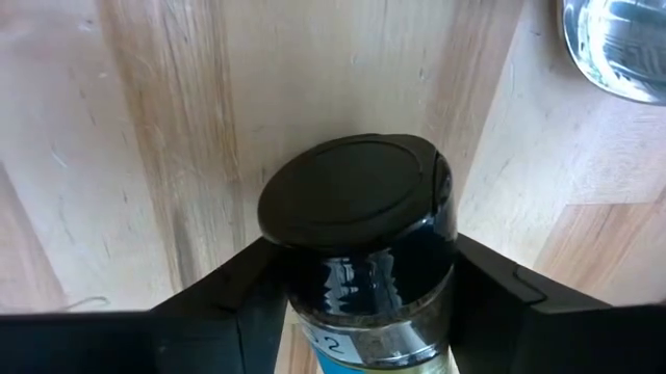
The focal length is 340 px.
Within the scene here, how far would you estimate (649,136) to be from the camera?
0.116 m

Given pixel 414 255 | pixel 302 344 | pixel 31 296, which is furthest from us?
pixel 302 344

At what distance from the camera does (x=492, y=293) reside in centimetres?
6.8

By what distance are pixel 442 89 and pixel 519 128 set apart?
31 millimetres

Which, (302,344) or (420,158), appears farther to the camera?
(302,344)

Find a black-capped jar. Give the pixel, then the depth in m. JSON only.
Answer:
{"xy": [359, 264], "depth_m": 0.064}

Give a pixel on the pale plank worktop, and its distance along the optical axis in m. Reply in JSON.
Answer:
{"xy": [157, 136], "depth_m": 0.091}

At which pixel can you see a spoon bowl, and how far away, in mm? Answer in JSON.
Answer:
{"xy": [616, 47], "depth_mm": 87}

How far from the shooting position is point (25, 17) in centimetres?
7.3

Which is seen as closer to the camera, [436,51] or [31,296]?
[436,51]

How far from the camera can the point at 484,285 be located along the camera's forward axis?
0.070 m

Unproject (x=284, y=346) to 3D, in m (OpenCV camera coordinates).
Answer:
(-0.020, 0.070, 0.145)

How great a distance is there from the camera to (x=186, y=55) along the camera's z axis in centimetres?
8.2

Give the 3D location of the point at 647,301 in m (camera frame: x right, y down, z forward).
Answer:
(0.160, 0.060, 0.171)

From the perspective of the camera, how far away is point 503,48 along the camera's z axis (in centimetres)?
9.2

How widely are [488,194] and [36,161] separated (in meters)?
0.136

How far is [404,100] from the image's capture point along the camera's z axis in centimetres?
9.6

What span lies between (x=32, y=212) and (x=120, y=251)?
25 mm

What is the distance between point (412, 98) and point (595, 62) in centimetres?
4.8

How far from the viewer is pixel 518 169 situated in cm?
11.5
